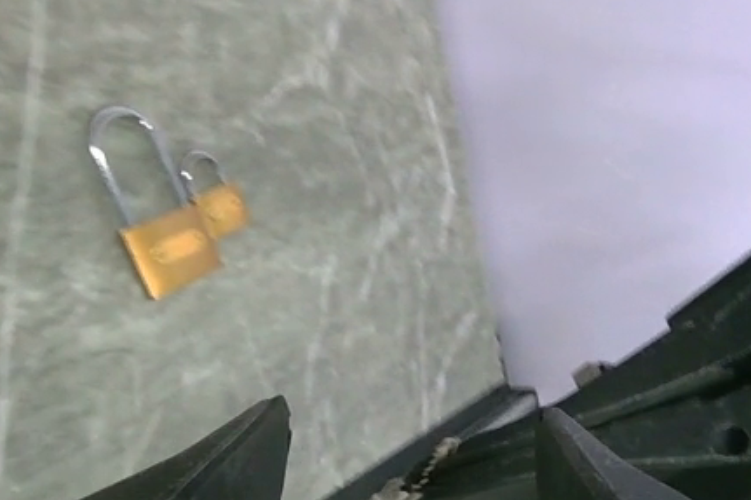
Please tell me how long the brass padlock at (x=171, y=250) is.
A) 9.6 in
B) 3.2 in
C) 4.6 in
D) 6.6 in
C) 4.6 in
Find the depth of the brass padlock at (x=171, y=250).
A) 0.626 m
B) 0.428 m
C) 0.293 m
B) 0.428 m
